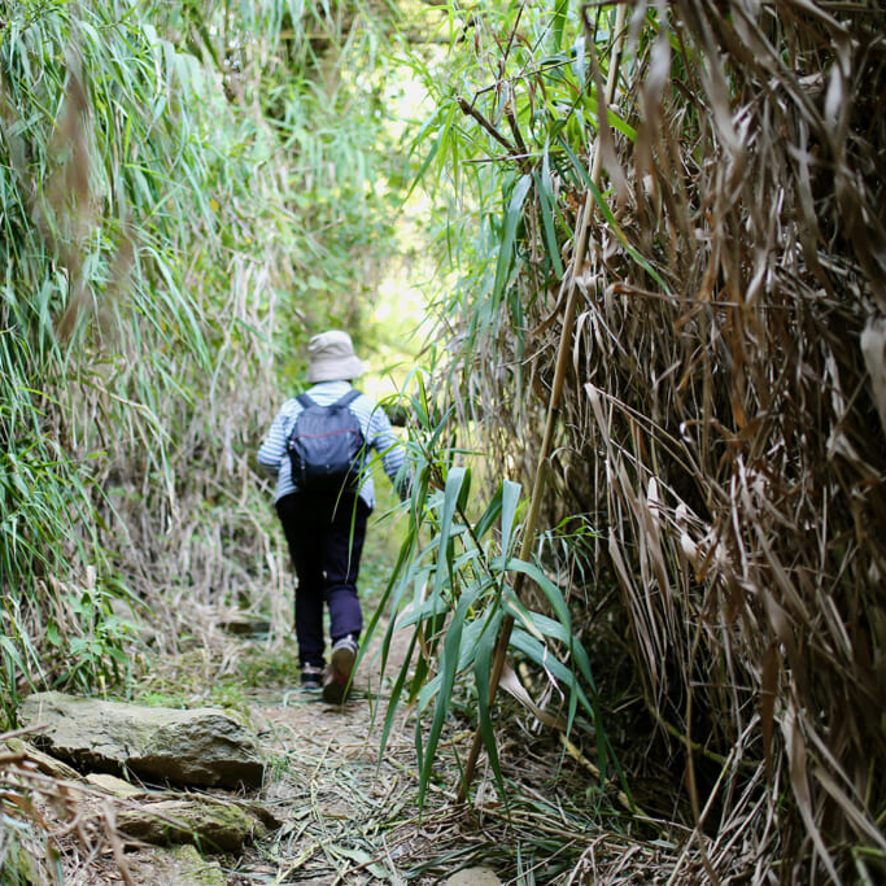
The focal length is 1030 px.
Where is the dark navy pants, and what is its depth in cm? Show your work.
Position in the image: (323, 564)
Endpoints: (323, 493), (323, 663)
Size in the image = 663 - 493 = 170 px
Real size ≈ 78.6 cm
Distance = focal length * real size / size in the image = 1030 * 78.6 / 170 = 476.2 cm
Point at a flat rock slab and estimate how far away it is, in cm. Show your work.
Position in the image: (144, 740)
Endpoints: (20, 716), (263, 764)
Size in the image = sqrt((263 - 20)^2 + (764 - 716)^2) = 248 px
Real size ≈ 82.6 cm
Distance = focal length * real size / size in the image = 1030 * 82.6 / 248 = 343.1 cm
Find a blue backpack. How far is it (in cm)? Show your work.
Position in the image: (326, 445)
Endpoints: (322, 490), (331, 404)
Size in the image = sqrt((331 - 322)^2 + (490 - 404)^2) = 86 px
Real size ≈ 38.7 cm
Distance = focal length * real size / size in the image = 1030 * 38.7 / 86 = 463.5 cm
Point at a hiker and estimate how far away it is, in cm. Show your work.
Position in the image: (327, 510)
Endpoints: (324, 699), (332, 330)
Size in the image = sqrt((332 - 324)^2 + (699 - 330)^2) = 369 px
Real size ≈ 170.7 cm
Distance = focal length * real size / size in the image = 1030 * 170.7 / 369 = 476.5 cm
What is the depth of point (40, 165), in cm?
367.0
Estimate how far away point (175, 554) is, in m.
5.59
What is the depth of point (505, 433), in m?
3.60
